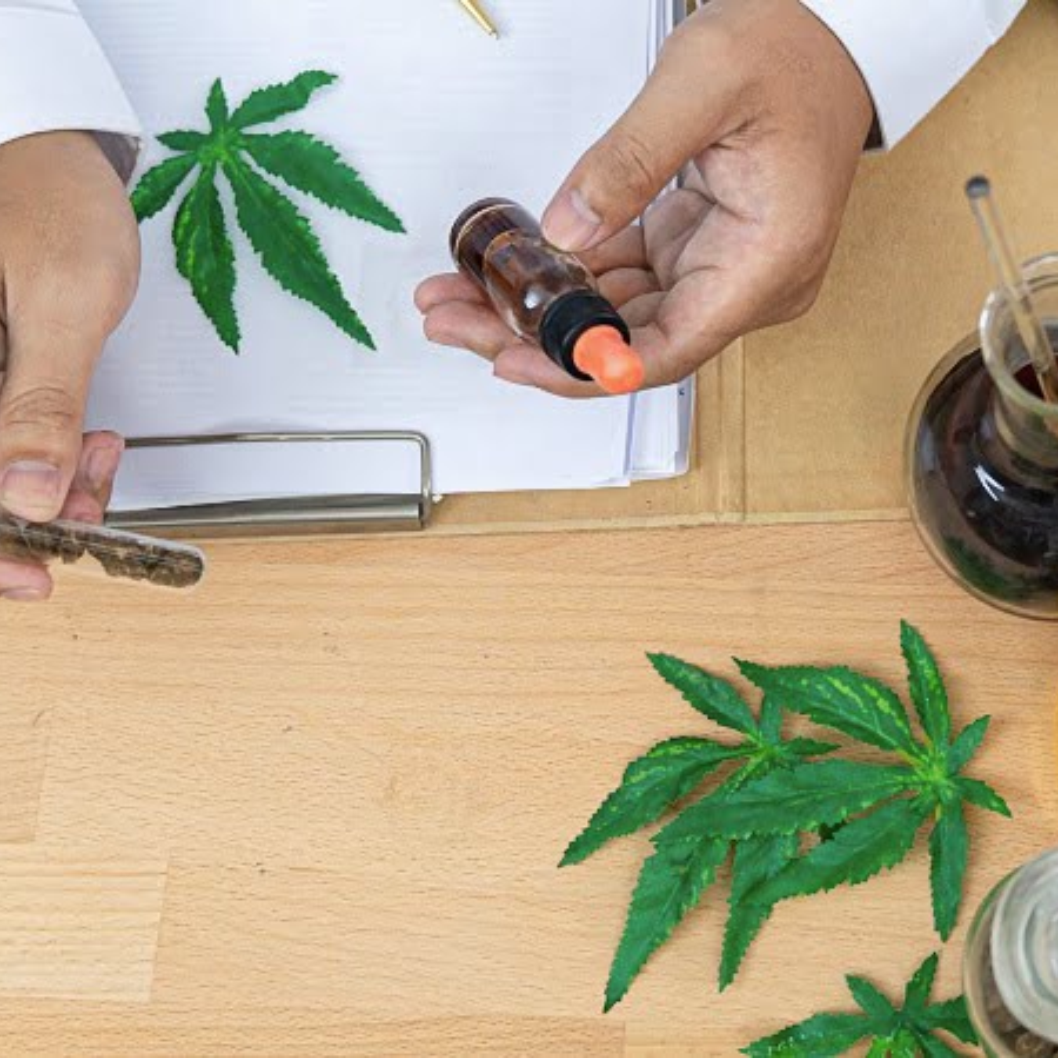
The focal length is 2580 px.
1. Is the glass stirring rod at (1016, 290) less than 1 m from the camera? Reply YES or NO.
YES
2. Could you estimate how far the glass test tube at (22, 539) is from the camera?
about 0.80 m
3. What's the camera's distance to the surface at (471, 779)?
about 0.83 m
